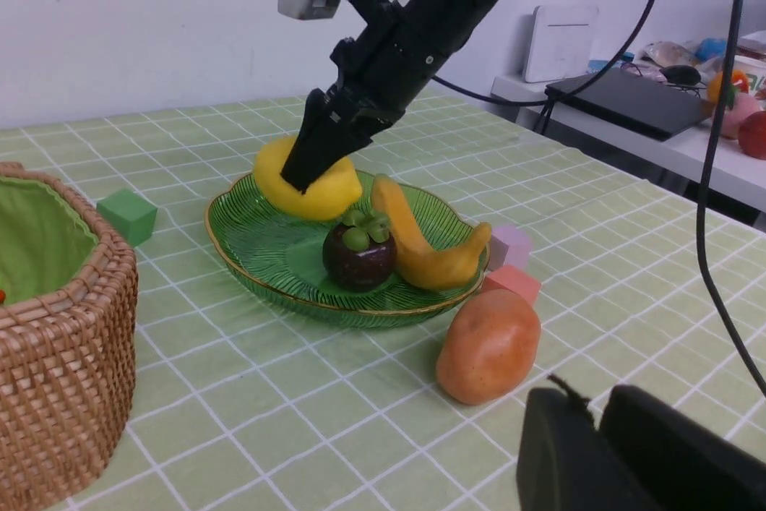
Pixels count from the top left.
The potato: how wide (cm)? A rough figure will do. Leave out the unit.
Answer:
6
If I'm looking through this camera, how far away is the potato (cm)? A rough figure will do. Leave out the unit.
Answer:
42
